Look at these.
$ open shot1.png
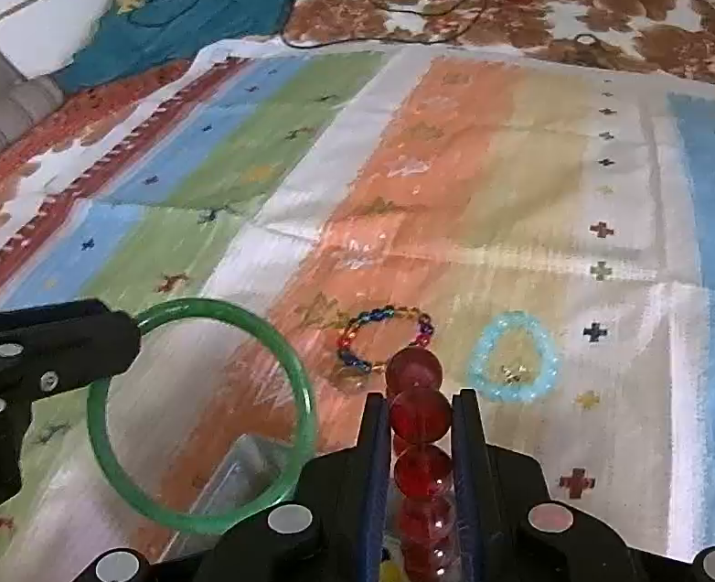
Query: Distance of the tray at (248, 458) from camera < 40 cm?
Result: Yes.
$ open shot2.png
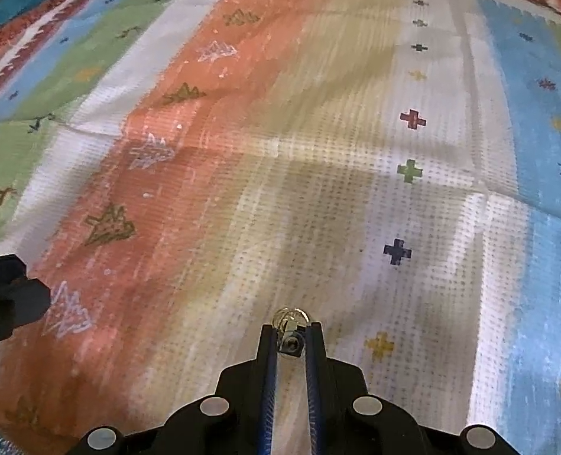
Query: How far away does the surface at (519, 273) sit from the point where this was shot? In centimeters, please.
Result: 18.5
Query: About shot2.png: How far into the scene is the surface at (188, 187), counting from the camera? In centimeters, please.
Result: 24.4
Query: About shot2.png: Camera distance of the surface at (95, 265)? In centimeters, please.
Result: 21.7
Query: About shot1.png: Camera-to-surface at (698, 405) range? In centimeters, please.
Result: 29.8
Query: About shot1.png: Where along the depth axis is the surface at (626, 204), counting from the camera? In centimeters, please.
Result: 44.7
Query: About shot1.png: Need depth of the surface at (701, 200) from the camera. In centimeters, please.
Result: 44.0
